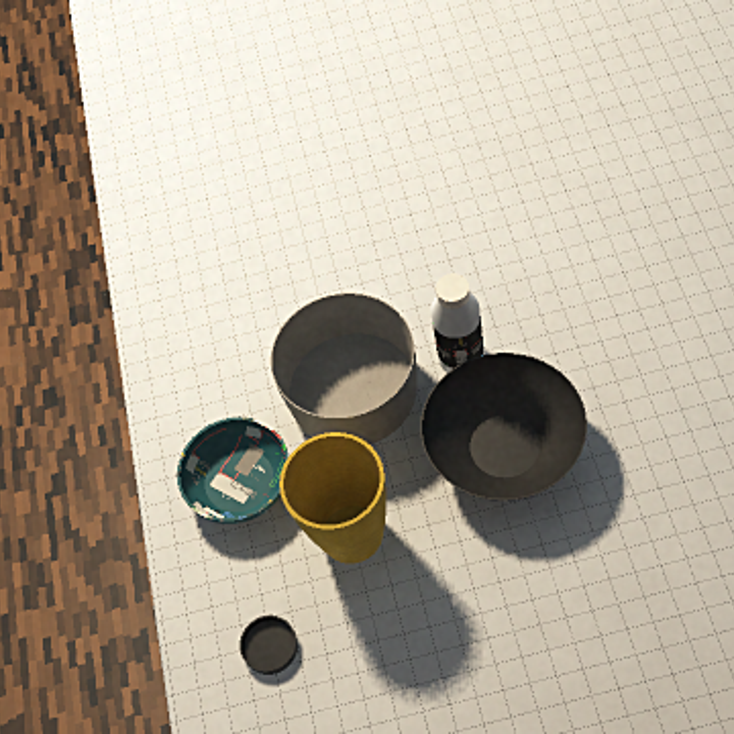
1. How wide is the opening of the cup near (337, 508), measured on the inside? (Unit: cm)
approximately 8 cm
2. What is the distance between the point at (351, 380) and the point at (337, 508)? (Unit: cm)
approximately 14 cm
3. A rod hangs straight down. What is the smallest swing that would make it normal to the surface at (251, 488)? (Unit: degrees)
approximately 0 deg
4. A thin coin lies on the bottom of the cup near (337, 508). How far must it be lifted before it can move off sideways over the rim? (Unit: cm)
approximately 12 cm
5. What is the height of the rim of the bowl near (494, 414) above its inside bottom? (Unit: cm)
approximately 4 cm
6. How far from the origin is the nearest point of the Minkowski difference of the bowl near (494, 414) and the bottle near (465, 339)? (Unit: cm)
approximately 1 cm
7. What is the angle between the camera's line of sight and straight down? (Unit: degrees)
approximately 31 deg
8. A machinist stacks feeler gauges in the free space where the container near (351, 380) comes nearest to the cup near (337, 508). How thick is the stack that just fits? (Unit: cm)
approximately 4 cm
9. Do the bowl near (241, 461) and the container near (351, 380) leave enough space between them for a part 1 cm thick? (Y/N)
Y
